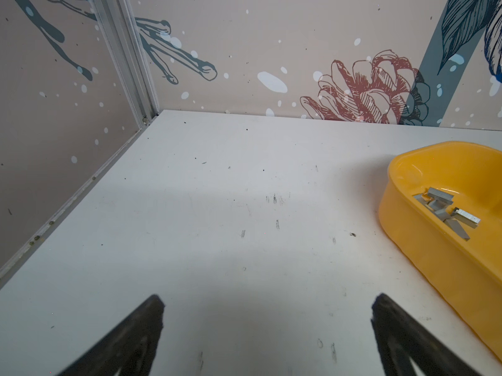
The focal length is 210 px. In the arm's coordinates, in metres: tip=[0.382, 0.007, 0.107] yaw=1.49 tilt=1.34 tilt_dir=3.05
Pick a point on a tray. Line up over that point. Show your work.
Tray: at (391, 209)
Going straight down, the gripper lands at: (261, 364)
Error right in the image ≈ 0.127 m
Error up in the image ≈ 0.106 m
Image right, in the arm's axes = (cos(yaw), sin(yaw)) = (cos(1.49), sin(1.49)) = (0.081, 0.997)
Image up, in the arm's axes = (-sin(yaw), cos(yaw)) = (-0.997, 0.081)
Move = error right × image right + error up × image up = 0.127 × (0.081, 0.997) + 0.106 × (-0.997, 0.081) = (-0.095, 0.135) m
Target = tip + move = (0.382, 0.007) + (-0.095, 0.135) = (0.287, 0.142) m
Length of the move = √((-0.095)² + 0.135²) = 0.165 m
Lined up already (within 0.02 m)? 0.165 ≥ 0.02, so no
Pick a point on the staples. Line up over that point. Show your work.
Staples: at (446, 209)
Going straight down, the gripper lands at: (261, 364)
Error right in the image ≈ 0.227 m
Error up in the image ≈ 0.139 m
Image right, in the arm's axes = (cos(yaw), sin(yaw)) = (cos(1.49), sin(1.49)) = (0.081, 0.997)
Image up, in the arm's axes = (-sin(yaw), cos(yaw)) = (-0.997, 0.081)
Move = error right × image right + error up × image up = 0.227 × (0.081, 0.997) + 0.139 × (-0.997, 0.081) = (-0.120, 0.238) m
Target = tip + move = (0.382, 0.007) + (-0.120, 0.238) = (0.262, 0.245) m
Length of the move = √((-0.120)² + 0.238²) = 0.267 m
Lined up already (within 0.02 m)? 0.267 ≥ 0.02, so no
